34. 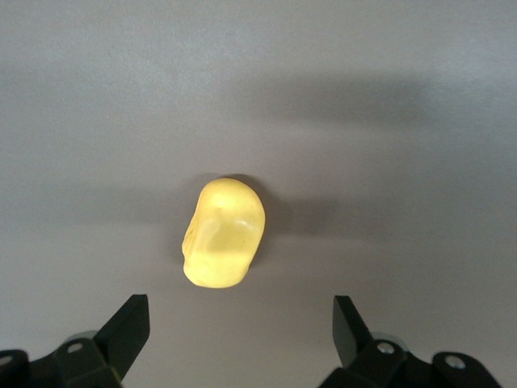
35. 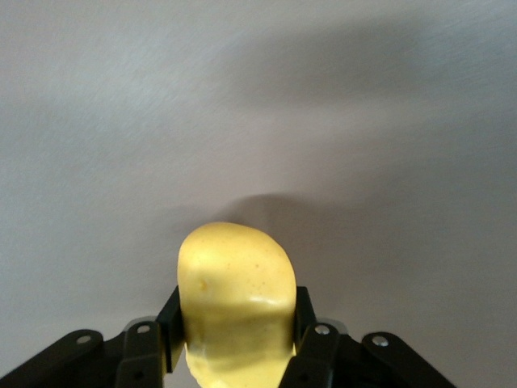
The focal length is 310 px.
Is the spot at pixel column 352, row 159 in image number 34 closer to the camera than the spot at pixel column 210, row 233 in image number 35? No
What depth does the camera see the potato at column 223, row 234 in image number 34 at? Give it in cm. 21.8 cm
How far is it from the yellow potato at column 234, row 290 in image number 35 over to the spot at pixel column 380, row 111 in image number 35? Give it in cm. 10.4 cm
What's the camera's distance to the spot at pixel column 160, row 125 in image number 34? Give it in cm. 24.2 cm
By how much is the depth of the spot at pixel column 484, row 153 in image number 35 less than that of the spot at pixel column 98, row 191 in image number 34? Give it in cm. 11.6 cm
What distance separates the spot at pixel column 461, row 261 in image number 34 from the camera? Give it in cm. 26.9 cm
